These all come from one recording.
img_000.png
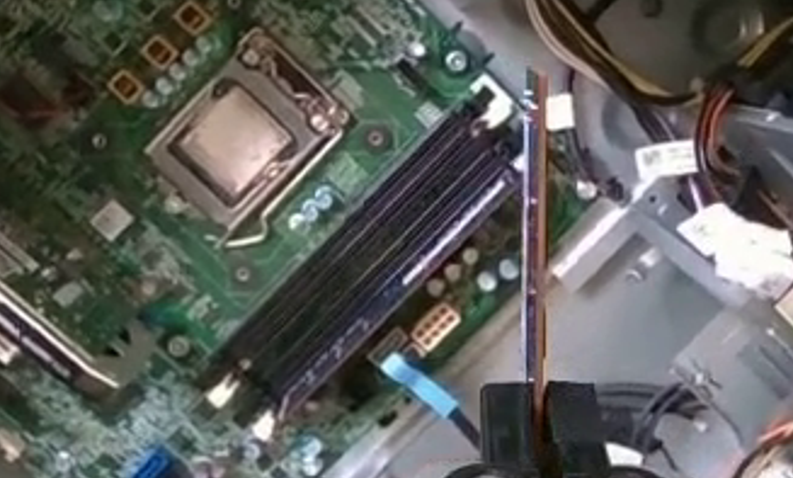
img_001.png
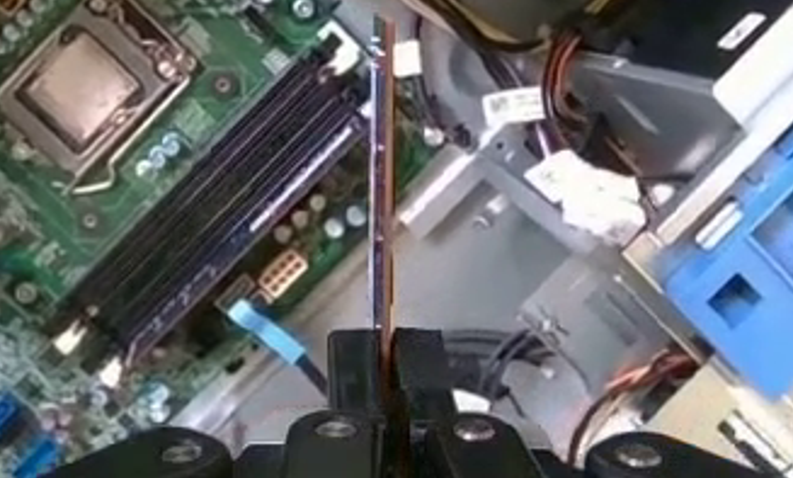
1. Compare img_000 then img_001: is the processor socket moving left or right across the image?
left
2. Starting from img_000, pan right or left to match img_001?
right
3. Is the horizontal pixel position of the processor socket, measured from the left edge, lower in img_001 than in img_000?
yes
